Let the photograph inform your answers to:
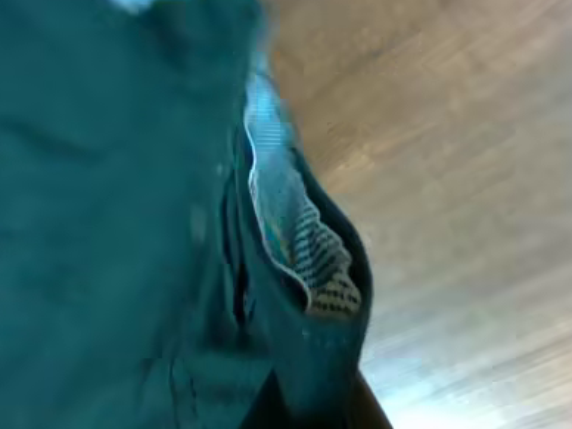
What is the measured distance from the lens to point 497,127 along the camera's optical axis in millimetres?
231

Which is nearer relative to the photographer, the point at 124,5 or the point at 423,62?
the point at 423,62

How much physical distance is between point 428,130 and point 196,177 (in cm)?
13.2

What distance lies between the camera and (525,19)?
0.718 feet

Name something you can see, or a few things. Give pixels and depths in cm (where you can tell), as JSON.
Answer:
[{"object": "pale inner label", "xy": [298, 251]}, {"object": "fabric", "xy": [77, 199], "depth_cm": 32.8}]

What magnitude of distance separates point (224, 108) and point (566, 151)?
0.586 feet

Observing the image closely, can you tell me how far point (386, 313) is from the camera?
0.885ft

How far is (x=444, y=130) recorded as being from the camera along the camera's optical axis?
242 millimetres

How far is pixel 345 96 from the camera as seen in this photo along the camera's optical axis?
0.862 feet

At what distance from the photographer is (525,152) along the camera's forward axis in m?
0.23

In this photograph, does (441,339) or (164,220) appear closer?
(441,339)

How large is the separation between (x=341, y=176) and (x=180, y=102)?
104mm

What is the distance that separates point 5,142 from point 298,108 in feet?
0.73

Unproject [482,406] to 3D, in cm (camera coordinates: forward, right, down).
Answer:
(25.4, 10.7, 10.4)

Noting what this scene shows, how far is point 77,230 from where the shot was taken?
0.33 meters

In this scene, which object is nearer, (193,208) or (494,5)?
(494,5)

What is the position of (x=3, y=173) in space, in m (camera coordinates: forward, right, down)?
(0.359, -0.203, -0.030)

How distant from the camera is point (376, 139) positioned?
10.18 inches
